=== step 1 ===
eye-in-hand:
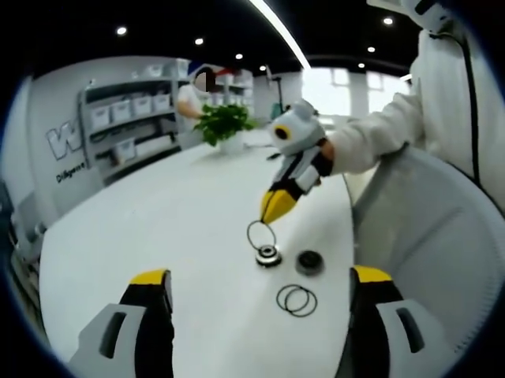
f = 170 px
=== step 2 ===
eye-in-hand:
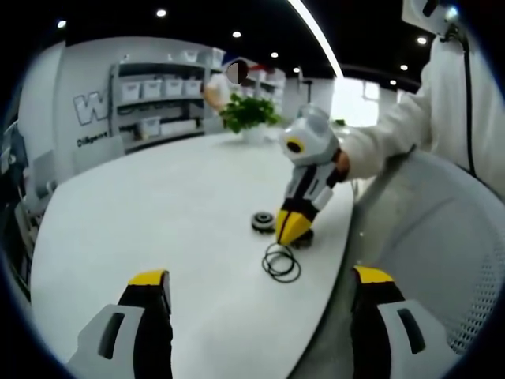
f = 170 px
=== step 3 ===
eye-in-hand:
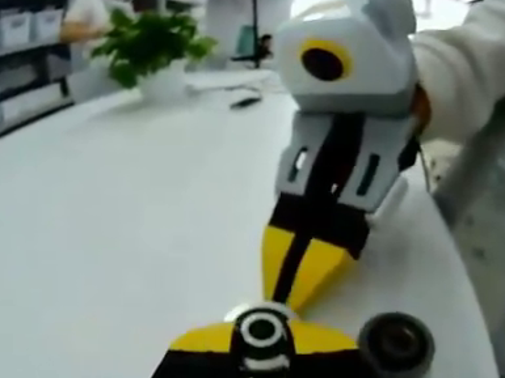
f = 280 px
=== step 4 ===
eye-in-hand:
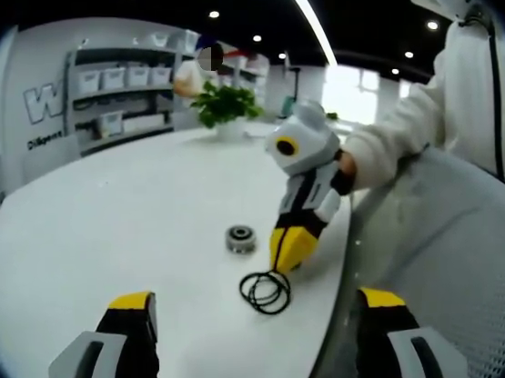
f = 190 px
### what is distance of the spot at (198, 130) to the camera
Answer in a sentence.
The depth is 1.394 m.

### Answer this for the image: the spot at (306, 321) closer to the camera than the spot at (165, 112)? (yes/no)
yes

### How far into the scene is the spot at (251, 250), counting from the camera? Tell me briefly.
Maybe 0.248 m.

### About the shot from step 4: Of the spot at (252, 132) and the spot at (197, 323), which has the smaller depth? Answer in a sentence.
The closer one is the spot at (197, 323).

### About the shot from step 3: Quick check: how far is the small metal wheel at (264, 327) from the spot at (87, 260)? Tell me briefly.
About 0.151 m.

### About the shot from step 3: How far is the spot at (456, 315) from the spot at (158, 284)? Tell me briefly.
Around 0.197 m, point to point.

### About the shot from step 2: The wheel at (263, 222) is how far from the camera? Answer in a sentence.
It's about 0.272 m away.

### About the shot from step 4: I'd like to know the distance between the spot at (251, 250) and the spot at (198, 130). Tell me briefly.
Approximately 1.327 m.

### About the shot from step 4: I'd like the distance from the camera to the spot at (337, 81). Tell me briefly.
Around 4.216 m.

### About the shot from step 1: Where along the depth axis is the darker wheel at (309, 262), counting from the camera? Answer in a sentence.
The camera is 0.224 m from the darker wheel at (309, 262).

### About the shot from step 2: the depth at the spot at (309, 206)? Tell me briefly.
About 0.214 m from the camera.

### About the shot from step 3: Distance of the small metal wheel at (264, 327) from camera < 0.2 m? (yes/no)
yes

